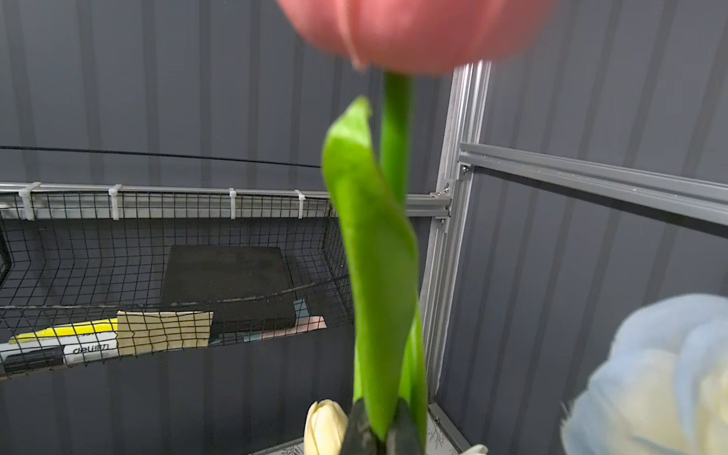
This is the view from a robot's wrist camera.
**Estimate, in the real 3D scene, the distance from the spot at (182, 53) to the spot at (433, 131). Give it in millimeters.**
376 millimeters

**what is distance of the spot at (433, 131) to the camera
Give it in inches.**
23.3 inches

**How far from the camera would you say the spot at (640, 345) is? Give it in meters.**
0.094 meters

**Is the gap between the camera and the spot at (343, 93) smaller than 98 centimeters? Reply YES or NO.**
YES

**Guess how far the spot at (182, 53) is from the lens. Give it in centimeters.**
42.2 centimeters

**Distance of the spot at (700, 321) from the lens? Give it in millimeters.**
91 millimeters

